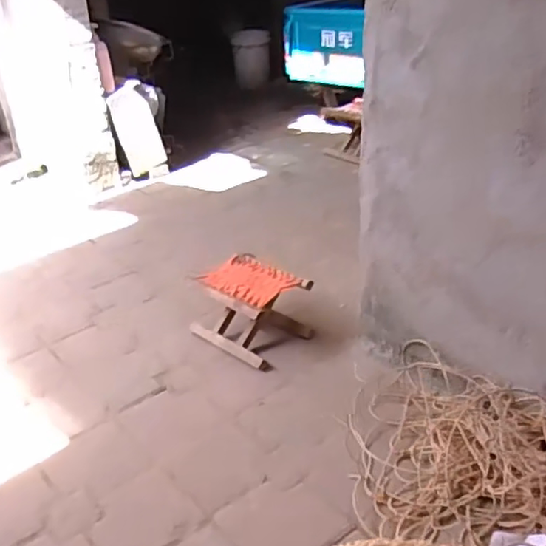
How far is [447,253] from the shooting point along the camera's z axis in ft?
4.269

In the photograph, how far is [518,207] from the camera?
44.59 inches

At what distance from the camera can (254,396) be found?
4.886 feet

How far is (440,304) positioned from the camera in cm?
138.0

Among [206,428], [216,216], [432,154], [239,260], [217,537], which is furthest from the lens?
[216,216]

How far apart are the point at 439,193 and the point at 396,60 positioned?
27.7cm

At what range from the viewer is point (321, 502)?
117.9cm

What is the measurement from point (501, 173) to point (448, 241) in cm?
19.9

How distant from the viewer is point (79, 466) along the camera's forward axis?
4.273 ft

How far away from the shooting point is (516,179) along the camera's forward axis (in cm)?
111.9

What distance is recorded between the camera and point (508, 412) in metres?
1.265

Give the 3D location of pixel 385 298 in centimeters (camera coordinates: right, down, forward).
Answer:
(28.2, 6.5, 150.6)

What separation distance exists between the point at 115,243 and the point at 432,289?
4.727 feet

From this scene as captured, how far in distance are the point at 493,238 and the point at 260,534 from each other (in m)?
0.729

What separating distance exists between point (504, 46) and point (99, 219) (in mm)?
1936

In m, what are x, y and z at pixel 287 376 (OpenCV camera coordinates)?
(0.038, 0.271, 1.539)

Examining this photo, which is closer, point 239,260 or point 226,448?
point 226,448

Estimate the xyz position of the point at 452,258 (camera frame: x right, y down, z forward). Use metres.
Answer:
(0.384, -0.028, 1.295)

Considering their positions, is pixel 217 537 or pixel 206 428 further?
pixel 206 428

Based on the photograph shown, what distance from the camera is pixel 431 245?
1.327 metres

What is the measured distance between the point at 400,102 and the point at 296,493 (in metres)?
0.833

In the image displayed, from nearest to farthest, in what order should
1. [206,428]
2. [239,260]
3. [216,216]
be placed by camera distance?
[206,428] < [239,260] < [216,216]
